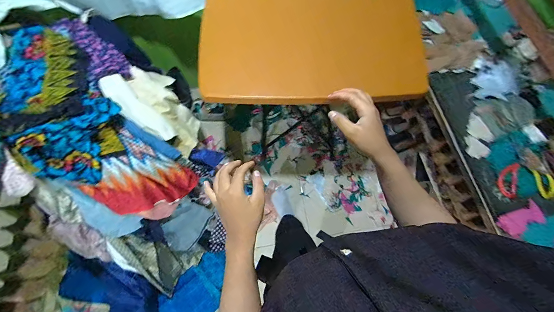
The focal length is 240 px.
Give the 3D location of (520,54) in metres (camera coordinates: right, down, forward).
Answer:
(0.853, -0.355, 0.851)

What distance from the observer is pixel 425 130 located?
1.088 metres

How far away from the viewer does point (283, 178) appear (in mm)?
1459

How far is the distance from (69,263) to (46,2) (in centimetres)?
123.7

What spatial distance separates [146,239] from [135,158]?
14.51 inches

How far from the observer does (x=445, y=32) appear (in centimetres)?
93.2

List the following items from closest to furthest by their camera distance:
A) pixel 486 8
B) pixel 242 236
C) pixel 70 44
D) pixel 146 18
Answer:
pixel 242 236 → pixel 70 44 → pixel 486 8 → pixel 146 18

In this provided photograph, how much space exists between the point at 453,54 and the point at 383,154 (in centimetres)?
81.0

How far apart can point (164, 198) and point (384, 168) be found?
800 mm

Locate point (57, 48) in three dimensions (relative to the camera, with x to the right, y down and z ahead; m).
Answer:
(-0.674, -0.330, 0.747)

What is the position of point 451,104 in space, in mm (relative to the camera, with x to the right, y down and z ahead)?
(594, -176, 831)

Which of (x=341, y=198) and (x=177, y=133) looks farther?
(x=341, y=198)

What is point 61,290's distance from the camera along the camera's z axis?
49.66 inches

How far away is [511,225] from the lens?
705 mm

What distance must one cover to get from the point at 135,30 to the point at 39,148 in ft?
2.643

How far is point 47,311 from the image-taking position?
1213 mm

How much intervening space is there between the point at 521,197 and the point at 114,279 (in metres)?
1.585

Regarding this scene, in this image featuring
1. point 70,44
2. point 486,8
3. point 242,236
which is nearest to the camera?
point 242,236

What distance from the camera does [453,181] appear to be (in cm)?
95.2

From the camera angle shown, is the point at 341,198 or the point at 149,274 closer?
the point at 149,274

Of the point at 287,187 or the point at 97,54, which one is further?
the point at 287,187

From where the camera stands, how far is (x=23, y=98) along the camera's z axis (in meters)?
0.693

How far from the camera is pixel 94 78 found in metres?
0.757
